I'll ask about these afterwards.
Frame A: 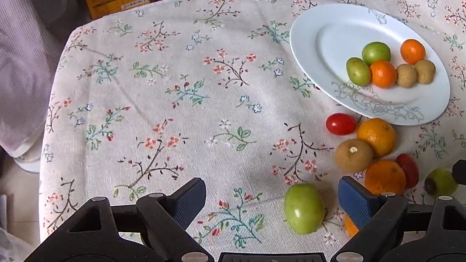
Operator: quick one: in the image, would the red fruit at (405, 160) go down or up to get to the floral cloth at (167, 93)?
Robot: up
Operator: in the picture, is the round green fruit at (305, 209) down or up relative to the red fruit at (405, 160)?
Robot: down
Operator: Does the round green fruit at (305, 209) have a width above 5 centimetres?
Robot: no
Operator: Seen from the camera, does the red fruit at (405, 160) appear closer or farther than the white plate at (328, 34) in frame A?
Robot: closer
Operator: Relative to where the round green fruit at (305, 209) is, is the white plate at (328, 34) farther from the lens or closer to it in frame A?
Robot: farther
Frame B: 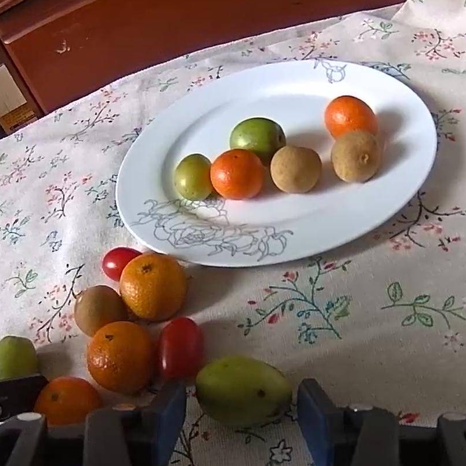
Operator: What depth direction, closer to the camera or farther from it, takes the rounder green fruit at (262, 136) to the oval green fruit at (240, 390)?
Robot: closer
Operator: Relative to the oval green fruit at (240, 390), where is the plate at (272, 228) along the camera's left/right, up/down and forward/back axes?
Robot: 1.7 centimetres to the right, 6.8 centimetres up, 6.3 centimetres forward
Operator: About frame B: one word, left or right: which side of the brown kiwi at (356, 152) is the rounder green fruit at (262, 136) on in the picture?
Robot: left
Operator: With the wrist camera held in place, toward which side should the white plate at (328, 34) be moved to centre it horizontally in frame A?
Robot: left
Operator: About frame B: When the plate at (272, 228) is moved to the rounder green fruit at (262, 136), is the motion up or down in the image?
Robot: up
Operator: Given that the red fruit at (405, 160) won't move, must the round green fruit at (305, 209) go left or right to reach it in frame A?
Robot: right
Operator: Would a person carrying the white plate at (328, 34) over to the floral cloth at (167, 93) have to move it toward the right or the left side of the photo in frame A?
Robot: left
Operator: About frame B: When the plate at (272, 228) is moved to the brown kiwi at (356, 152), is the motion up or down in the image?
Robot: up
